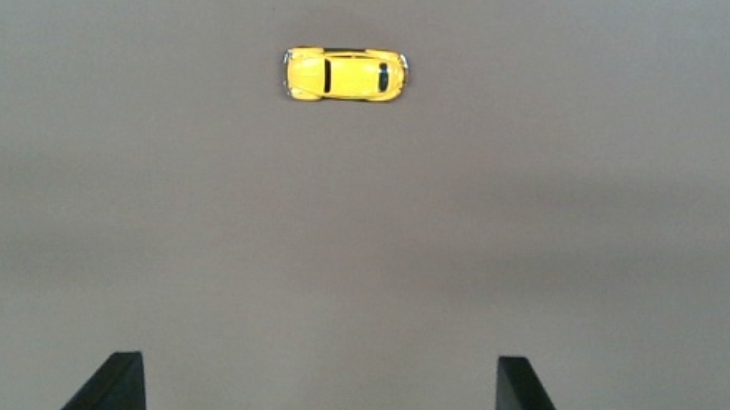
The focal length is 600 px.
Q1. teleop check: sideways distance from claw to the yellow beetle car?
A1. Right 0.6 inches

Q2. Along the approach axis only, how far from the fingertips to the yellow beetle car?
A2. Approx. 15.1 inches

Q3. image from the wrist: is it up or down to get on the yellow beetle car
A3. Up

